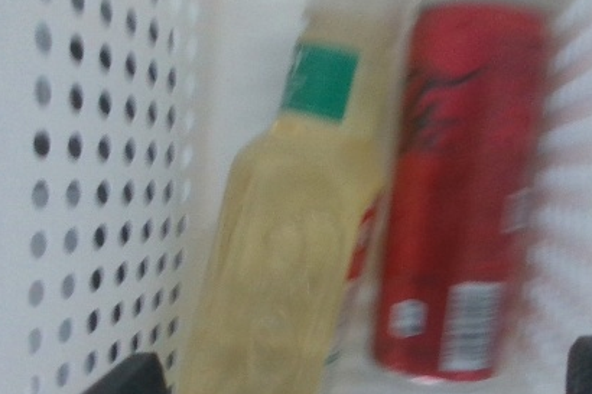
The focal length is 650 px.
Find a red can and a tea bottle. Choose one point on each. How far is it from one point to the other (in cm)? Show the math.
Red can: at (461, 201), depth ≈ 24.4 cm
Tea bottle: at (273, 300), depth ≈ 23.4 cm
Difference in the image plane ≈ 7.8 cm
Depth difference = 24.4 − 23.4 = 1.0 cm
Distance = √(difference in the image plane² + depth difference²) = √(7.8² + 1.0²) = 7.9 cm
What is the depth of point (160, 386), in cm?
11.6
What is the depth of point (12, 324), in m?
0.20
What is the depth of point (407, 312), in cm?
25.7
